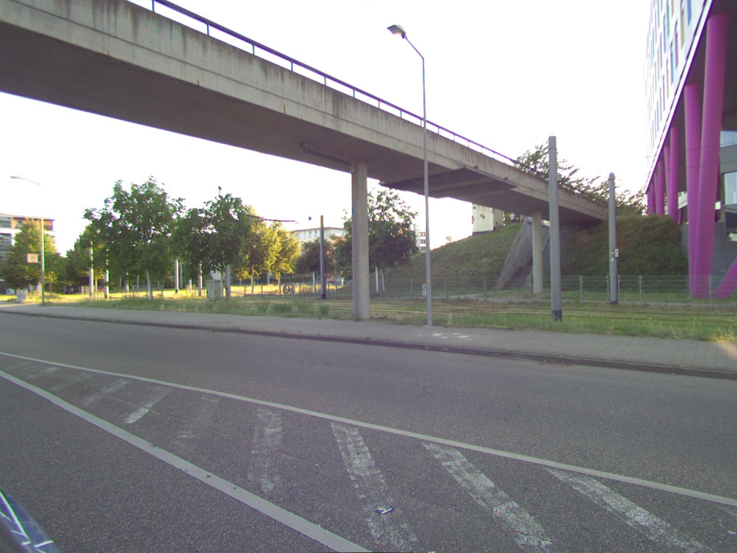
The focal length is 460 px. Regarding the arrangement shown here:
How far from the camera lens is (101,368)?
820 cm

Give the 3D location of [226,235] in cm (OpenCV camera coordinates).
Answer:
(-701, -199, 2272)

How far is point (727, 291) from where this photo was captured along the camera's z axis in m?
24.5

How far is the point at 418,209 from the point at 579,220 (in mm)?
14122

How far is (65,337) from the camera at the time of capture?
13585mm

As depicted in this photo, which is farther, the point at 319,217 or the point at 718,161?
the point at 319,217

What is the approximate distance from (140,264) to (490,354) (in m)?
22.7

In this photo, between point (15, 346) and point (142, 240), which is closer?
point (15, 346)

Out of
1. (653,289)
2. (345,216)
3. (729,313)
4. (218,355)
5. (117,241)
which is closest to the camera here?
(218,355)

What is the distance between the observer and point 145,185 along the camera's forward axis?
27747mm

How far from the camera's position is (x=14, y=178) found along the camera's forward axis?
31.1 m

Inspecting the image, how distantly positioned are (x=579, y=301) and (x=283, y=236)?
1742 inches

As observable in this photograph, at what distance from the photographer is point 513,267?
40526 millimetres

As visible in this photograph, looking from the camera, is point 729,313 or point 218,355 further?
point 729,313

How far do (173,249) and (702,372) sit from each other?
22363mm

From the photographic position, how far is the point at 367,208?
57.1 feet

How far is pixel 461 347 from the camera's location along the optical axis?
1011 cm

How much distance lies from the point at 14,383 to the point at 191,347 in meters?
4.47

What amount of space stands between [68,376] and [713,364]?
10.8m

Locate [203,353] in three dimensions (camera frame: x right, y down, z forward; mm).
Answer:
(-3623, 1644, 10114)

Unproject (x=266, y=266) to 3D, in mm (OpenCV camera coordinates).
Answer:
(-12150, -1158, 54570)

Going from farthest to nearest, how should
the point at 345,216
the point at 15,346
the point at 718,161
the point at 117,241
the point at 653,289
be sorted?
1. the point at 345,216
2. the point at 653,289
3. the point at 117,241
4. the point at 718,161
5. the point at 15,346

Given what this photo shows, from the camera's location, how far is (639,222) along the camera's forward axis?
3487 cm
